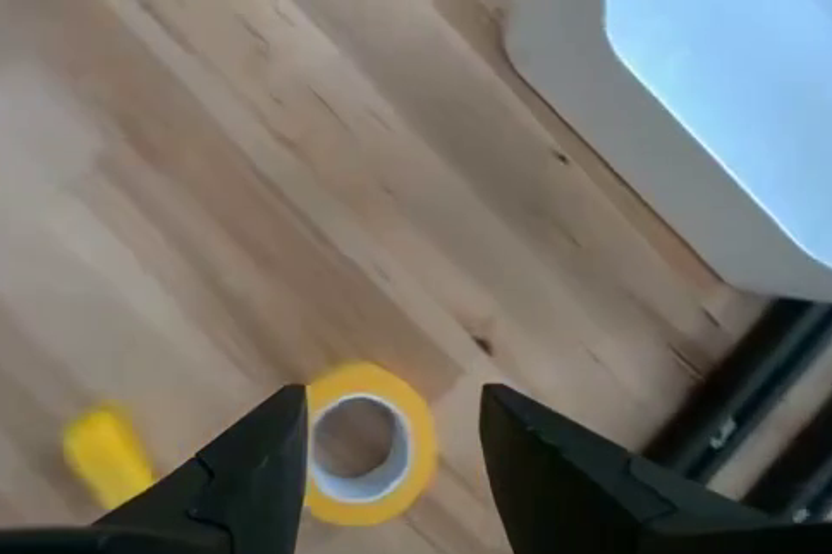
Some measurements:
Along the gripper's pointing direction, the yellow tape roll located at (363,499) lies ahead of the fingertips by 8.2 centimetres.
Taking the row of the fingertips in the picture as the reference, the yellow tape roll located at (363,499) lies below it.
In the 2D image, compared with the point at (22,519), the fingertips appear higher.
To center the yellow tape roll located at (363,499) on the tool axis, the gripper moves 0.5 centimetres left and 9.0 centimetres down.
